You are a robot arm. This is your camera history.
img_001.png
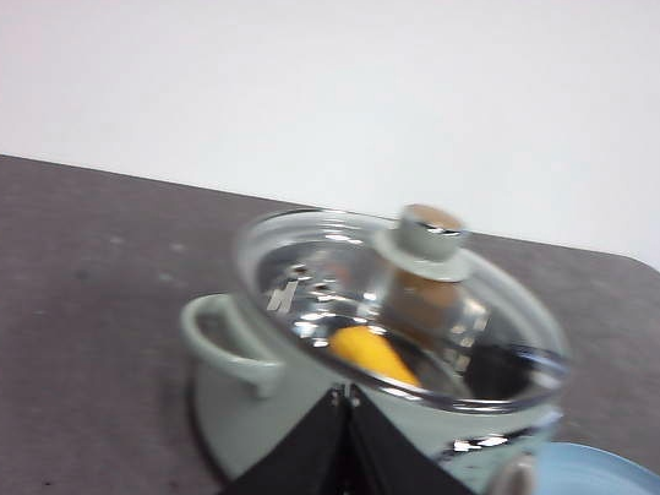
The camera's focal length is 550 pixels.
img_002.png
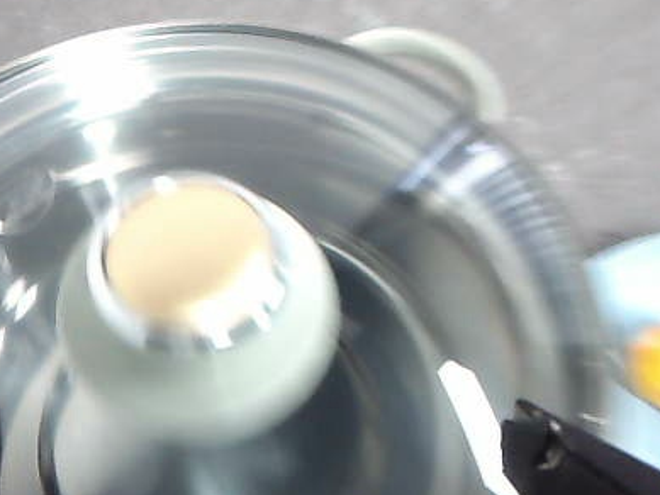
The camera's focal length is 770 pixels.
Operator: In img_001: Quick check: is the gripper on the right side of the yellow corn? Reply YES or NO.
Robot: NO.
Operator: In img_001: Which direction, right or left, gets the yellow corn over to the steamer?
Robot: Left.
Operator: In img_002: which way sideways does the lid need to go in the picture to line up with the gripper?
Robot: Right.
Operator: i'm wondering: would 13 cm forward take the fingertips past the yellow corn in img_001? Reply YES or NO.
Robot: NO.
